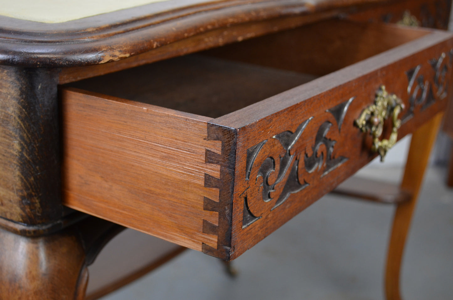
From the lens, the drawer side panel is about 64.1 cm away.
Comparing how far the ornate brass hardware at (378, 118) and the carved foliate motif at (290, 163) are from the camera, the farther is the ornate brass hardware.
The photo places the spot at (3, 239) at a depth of 68.9 cm.
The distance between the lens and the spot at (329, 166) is 75.7 cm.
